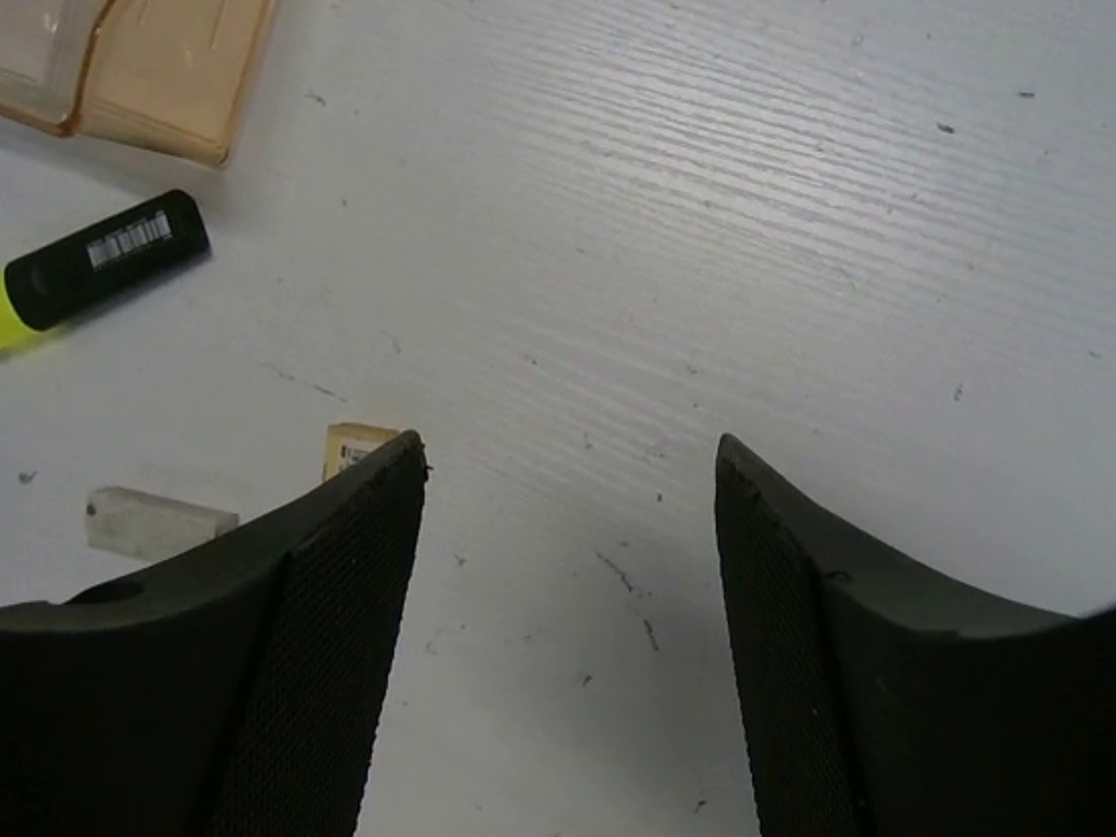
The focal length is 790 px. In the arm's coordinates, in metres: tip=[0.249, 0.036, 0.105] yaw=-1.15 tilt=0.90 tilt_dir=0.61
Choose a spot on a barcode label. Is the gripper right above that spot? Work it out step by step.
Barcode label: at (140, 235)
Spot straight below the gripper: (651, 414)
Gap right in the image ≈ -0.175 m
Gap up in the image ≈ 0.056 m
Image right, in the arm's axes = (cos(yaw), sin(yaw)) = (cos(-1.15), sin(-1.15)) = (0.408, -0.913)
Image up, in the arm's axes = (-sin(yaw), cos(yaw)) = (0.913, 0.408)
Move = gap right * image right + gap up * image up = -0.175 * (0.408, -0.913) + 0.056 * (0.913, 0.408) = (-0.020, 0.183) m
Target = tip + move = (0.249, 0.036) + (-0.020, 0.183) = (0.229, 0.219) m
Distance to move = sqrt((-0.020)^2 + 0.183^2) = 0.184 m
Lined up (within 0.02 m)? 0.184 >= 0.02, so no
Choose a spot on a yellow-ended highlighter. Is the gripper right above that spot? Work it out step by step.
Yellow-ended highlighter: at (49, 286)
Spot straight below the gripper: (651, 414)
Gap right in the image ≈ -0.212 m
Gap up in the image ≈ 0.040 m
Image right, in the arm's axes = (cos(yaw), sin(yaw)) = (cos(-1.15), sin(-1.15)) = (0.408, -0.913)
Image up, in the arm's axes = (-sin(yaw), cos(yaw)) = (0.913, 0.408)
Move = gap right * image right + gap up * image up = -0.212 * (0.408, -0.913) + 0.040 * (0.913, 0.408) = (-0.050, 0.210) m
Target = tip + move = (0.249, 0.036) + (-0.050, 0.210) = (0.199, 0.246) m
Distance to move = sqrt((-0.050)^2 + 0.210^2) = 0.216 m
Lined up (within 0.02 m)? 0.216 >= 0.02, so no
